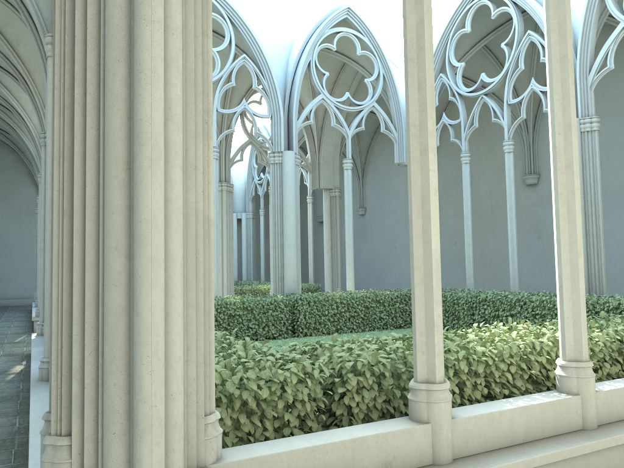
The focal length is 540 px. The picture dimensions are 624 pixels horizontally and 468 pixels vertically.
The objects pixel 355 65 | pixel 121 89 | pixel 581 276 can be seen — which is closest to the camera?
pixel 121 89

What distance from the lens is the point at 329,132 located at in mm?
17605

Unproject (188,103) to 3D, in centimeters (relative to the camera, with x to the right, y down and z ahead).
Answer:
(-57, -61, 250)

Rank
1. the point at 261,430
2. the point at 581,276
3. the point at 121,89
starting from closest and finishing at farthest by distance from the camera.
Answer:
the point at 121,89, the point at 261,430, the point at 581,276

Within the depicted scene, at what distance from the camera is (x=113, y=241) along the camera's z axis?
2.23 m

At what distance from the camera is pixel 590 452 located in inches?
133

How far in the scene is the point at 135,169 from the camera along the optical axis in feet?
7.29

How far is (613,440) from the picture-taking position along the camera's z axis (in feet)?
11.4

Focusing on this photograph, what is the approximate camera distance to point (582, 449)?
3.33m

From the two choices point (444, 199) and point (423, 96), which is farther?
point (444, 199)

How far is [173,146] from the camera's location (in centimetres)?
236

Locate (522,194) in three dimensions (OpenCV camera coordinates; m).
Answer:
(6.32, -1.18, 16.23)

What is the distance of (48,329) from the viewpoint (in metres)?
5.68

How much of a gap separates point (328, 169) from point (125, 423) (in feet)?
52.1

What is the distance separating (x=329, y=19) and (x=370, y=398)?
11195 millimetres

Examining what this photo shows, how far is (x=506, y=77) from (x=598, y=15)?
2.16m

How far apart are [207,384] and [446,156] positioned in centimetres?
1786

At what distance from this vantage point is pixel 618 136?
13.6m

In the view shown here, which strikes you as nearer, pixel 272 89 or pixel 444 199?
pixel 272 89

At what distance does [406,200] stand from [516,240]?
10191 millimetres

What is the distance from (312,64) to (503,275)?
29.5 ft

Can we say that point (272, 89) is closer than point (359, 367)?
No

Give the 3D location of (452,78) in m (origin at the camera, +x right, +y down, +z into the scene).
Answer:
(3.35, -3.70, 12.90)
